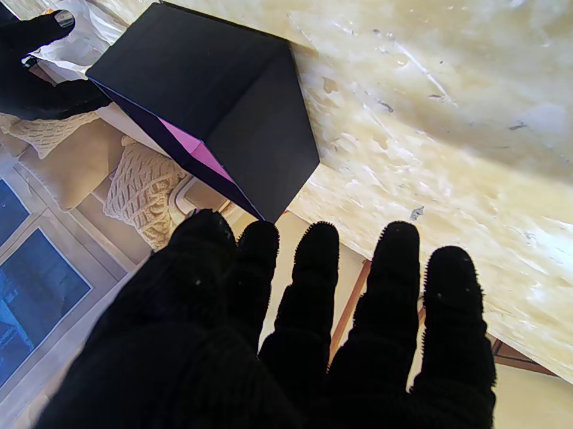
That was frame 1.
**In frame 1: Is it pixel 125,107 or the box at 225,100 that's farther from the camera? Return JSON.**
{"value": "pixel 125,107"}

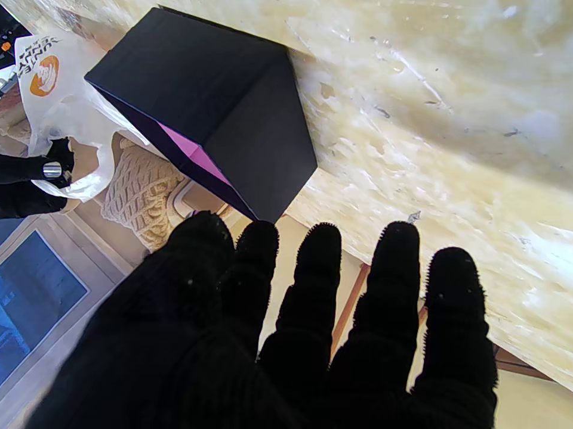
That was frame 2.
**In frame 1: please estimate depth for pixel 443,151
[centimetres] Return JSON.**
{"value_cm": 18.2}

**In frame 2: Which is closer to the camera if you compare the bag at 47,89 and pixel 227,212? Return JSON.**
{"value": "bag at 47,89"}

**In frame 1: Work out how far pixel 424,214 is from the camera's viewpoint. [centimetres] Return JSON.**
{"value_cm": 25.5}

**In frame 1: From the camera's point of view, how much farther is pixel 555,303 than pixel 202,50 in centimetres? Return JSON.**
{"value_cm": 4.3}

